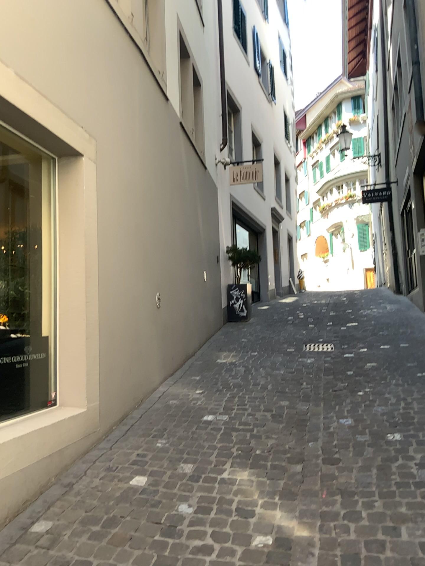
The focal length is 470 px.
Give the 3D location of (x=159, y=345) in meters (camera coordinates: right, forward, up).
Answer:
(-0.54, 4.70, -0.63)

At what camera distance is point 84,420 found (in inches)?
121

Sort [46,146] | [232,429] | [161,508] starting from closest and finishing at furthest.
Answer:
[161,508]
[46,146]
[232,429]

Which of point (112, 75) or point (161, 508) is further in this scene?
point (112, 75)

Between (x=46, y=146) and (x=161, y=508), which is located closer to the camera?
(x=161, y=508)

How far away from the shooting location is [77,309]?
3.23 m

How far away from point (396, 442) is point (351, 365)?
1.97m

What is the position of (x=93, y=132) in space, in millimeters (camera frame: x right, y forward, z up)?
(-872, 3426, 1079)

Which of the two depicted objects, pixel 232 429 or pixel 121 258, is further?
pixel 121 258

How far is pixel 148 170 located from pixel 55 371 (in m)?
2.30

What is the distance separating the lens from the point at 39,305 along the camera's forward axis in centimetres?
325

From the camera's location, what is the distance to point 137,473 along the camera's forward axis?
2752 millimetres

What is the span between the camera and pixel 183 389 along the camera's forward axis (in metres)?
4.46

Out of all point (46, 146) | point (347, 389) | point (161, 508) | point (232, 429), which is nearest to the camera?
point (161, 508)

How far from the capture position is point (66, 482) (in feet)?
8.74

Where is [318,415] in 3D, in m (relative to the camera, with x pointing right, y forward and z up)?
(0.79, 3.56, -1.01)

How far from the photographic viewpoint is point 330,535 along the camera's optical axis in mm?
2092

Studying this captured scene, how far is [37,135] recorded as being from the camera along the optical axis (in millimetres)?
2988

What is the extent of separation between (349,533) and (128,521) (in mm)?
1025

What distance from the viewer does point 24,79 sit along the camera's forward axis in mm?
2619

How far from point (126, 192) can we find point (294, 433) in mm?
2354

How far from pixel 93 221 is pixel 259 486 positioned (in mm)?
2030

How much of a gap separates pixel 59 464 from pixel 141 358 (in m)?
1.50
